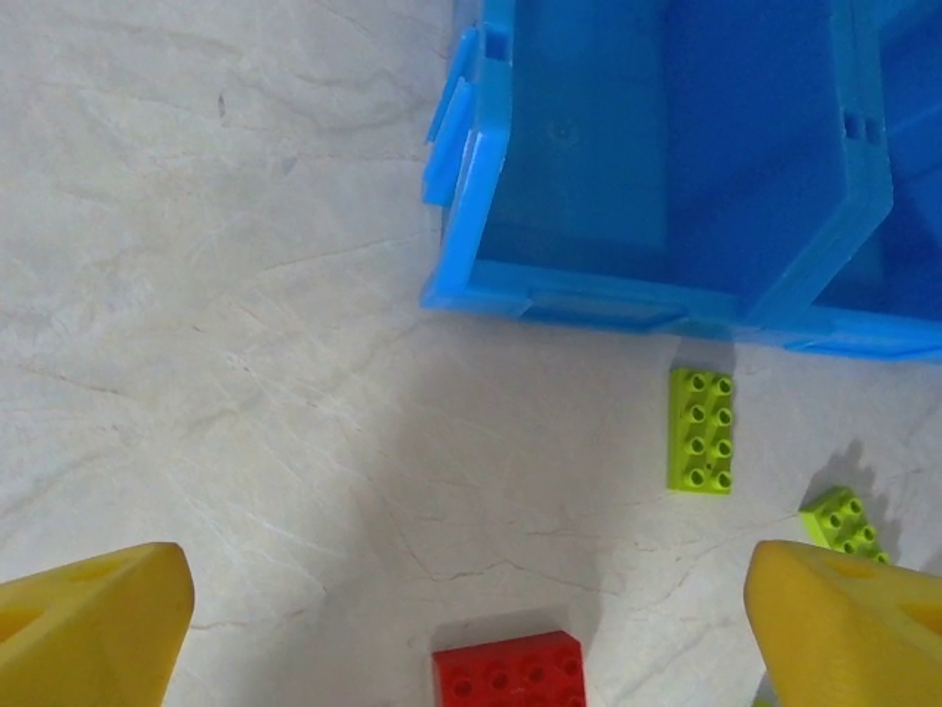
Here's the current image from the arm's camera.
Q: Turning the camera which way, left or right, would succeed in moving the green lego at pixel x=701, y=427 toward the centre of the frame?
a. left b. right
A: b. right
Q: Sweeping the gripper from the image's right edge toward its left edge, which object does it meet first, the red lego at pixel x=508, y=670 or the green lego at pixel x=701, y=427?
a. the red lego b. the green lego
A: b. the green lego
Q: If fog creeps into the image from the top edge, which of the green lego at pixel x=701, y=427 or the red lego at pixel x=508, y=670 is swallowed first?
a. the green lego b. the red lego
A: a. the green lego
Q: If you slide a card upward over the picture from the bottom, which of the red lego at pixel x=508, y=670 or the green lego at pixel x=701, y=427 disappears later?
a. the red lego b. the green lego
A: b. the green lego
